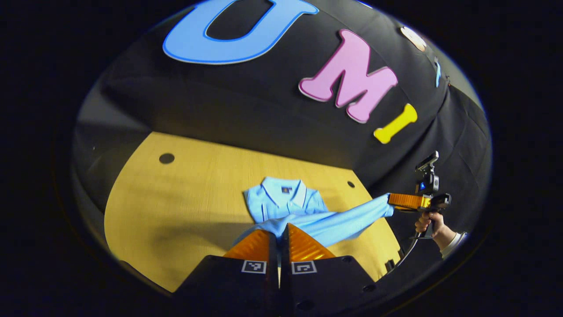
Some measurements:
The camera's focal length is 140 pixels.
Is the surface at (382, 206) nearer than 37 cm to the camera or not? yes
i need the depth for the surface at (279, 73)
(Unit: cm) 26.3 cm
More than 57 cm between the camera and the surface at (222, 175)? no
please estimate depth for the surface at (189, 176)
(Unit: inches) 13.8 in
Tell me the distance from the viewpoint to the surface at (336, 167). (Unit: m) 0.749 m
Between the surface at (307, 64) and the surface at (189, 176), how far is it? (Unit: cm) 46.4 cm
